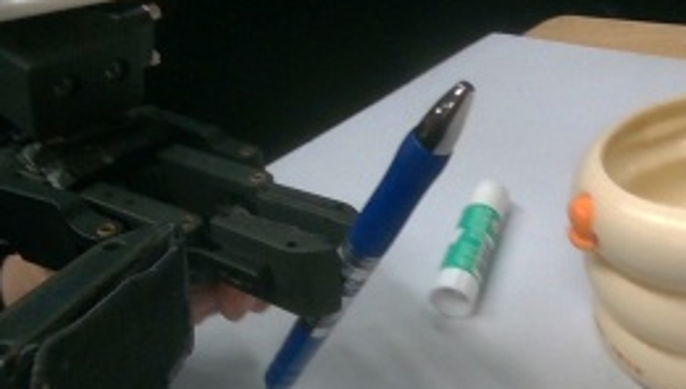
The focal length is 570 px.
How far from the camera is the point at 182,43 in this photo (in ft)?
3.530

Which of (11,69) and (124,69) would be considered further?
(124,69)

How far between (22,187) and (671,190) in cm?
25.6

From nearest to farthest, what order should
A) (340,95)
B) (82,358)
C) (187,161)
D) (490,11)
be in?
(82,358)
(187,161)
(340,95)
(490,11)

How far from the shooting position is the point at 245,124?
1.174 m

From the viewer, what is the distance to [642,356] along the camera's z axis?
21.3 centimetres

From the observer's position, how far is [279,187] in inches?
7.48

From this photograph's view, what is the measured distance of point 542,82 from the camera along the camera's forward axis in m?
0.499

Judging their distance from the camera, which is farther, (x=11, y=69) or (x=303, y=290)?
(x=11, y=69)

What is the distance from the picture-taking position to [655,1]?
1.514m

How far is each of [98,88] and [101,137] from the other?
0.017 meters

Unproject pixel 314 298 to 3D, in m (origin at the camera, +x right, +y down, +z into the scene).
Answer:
(-0.007, 0.029, 0.159)

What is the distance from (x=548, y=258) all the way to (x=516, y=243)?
26 mm

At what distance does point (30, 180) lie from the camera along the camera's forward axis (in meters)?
0.193

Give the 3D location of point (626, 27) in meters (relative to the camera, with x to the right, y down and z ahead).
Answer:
(0.298, -0.176, 0.573)

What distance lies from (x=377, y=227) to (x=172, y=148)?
0.105 meters

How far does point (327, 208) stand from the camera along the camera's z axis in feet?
0.570
